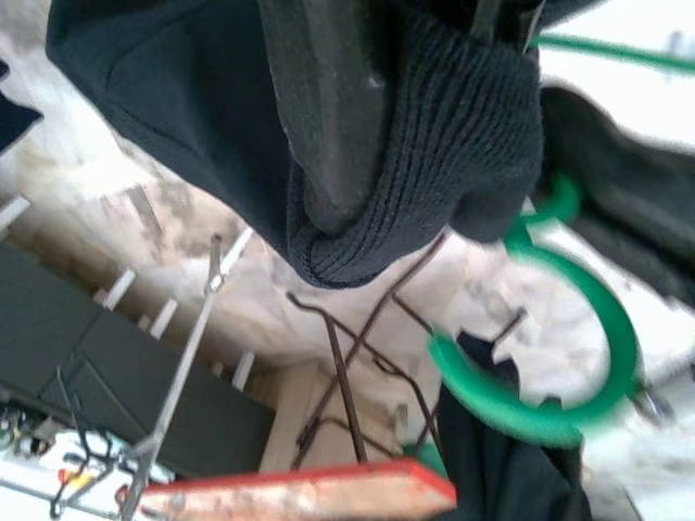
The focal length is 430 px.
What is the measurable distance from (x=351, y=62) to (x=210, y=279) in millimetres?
1041

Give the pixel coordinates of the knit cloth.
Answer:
[457, 130]

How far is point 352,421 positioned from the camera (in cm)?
97.3

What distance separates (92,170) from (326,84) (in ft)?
4.564

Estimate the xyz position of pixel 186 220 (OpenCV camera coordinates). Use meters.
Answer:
(-0.482, -0.144, 1.308)

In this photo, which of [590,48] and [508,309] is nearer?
[590,48]

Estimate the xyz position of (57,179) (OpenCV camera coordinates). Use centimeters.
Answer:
(-87.1, -26.9, 130.0)

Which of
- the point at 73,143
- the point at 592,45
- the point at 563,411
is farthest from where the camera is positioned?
the point at 73,143

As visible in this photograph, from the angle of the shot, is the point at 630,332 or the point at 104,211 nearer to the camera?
the point at 630,332

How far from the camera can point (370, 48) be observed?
70mm

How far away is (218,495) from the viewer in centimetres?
86.5

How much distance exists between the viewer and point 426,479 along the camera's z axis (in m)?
0.579

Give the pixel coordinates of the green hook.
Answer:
(622,345)

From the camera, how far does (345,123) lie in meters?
0.075

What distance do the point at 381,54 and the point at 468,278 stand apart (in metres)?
1.249

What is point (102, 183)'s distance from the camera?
1267 millimetres

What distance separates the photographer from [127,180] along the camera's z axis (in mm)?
1236

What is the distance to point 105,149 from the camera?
1163 mm
